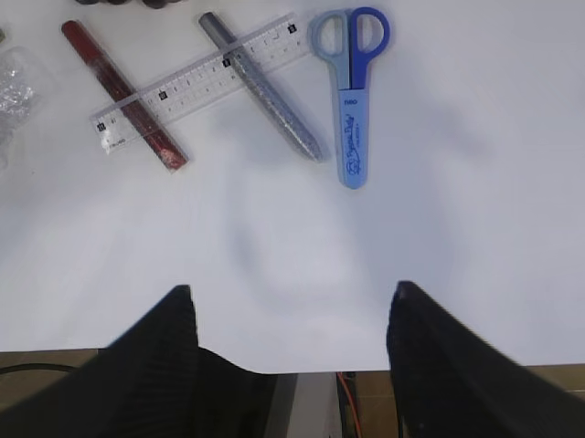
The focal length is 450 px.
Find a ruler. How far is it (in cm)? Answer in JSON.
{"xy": [181, 93], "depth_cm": 31.2}
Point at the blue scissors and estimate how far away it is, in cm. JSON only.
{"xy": [350, 63], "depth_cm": 31.0}
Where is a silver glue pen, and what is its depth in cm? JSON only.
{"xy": [291, 127], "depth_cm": 31.1}
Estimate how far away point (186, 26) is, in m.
0.325
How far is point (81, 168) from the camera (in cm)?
33.8
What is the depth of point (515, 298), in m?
0.315
